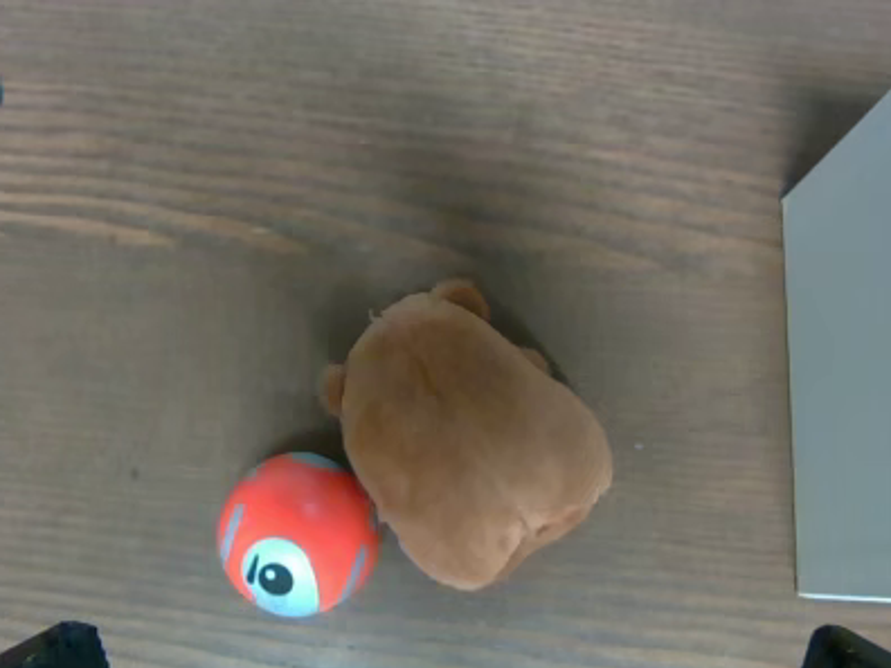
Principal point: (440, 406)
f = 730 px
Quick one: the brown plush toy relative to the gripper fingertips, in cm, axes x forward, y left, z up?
(13.2, -1.2, 1.9)

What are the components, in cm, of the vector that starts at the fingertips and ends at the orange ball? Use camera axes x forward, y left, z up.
(15.5, 4.8, -0.3)

